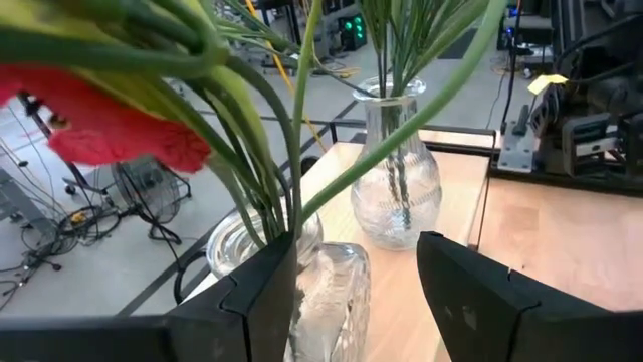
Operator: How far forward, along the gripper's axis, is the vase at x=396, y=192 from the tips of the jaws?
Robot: 12.7 centimeters ahead.
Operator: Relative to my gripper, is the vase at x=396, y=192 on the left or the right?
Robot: Going by the photo, right.
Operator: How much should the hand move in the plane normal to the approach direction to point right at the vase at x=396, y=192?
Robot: Move the gripper 4.2 centimeters right and 3.2 centimeters down.
